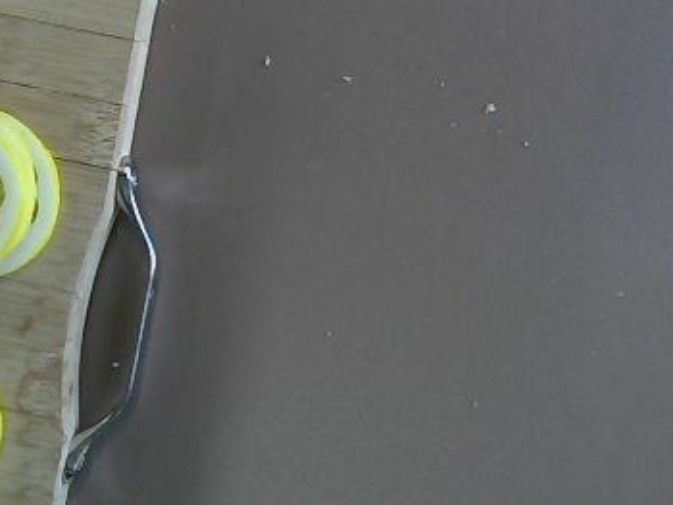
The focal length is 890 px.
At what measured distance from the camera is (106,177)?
12.07 inches

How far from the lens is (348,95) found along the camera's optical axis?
0.317m

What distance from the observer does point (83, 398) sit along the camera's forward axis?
0.327 m

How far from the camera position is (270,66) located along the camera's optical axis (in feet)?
1.039

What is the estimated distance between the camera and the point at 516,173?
1.044 ft

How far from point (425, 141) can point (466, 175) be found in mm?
19

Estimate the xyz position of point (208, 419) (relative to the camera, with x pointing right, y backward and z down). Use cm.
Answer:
(-4.7, -32.8, 6.1)

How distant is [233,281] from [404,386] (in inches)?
2.88

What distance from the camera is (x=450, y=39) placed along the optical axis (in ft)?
1.032

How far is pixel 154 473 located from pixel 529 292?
0.152 meters

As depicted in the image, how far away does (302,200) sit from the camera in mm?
321

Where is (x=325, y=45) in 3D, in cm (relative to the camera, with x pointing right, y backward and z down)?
(-0.4, -31.6, -7.4)

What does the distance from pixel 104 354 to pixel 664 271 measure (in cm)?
20.4

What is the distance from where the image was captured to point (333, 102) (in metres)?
0.318

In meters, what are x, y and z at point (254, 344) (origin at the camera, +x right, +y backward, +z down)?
(-0.030, -0.326, 0.034)

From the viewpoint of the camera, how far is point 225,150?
0.320m

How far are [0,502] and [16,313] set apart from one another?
6.8 cm

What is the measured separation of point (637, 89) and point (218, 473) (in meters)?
0.205
